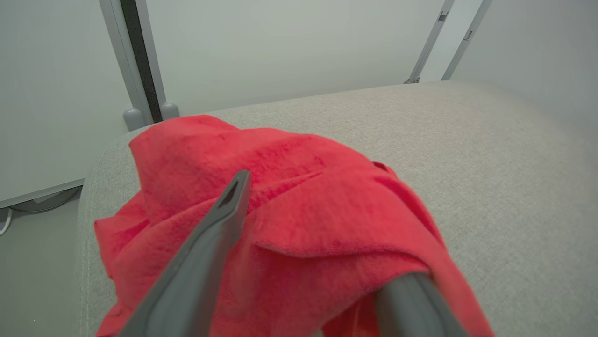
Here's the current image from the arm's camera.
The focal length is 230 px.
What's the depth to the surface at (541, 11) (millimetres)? The camera is 670 millimetres from the surface at (541, 11).
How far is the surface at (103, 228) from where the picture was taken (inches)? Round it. 6 inches or so.
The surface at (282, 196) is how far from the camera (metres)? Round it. 0.09 metres from the camera.
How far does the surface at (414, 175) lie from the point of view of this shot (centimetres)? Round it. Approximately 27 centimetres.
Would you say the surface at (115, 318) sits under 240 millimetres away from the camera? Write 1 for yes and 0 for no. 1
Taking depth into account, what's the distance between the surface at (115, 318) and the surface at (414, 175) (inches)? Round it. About 12 inches, straight-line.
